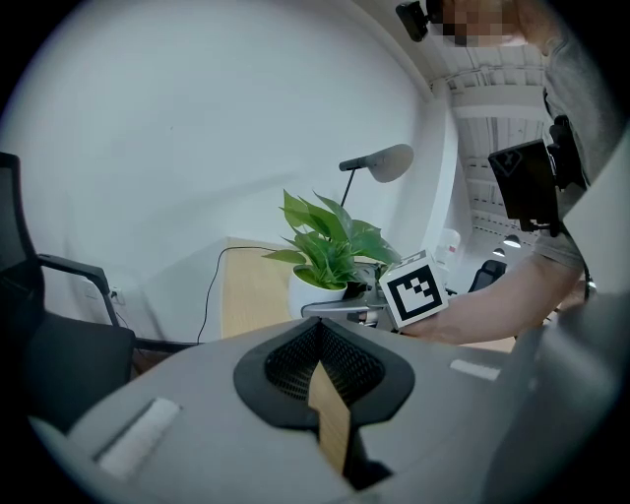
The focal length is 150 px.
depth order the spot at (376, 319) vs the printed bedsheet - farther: printed bedsheet not visible
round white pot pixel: (313, 292)
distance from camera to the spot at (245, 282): 31 cm
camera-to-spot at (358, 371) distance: 6 cm
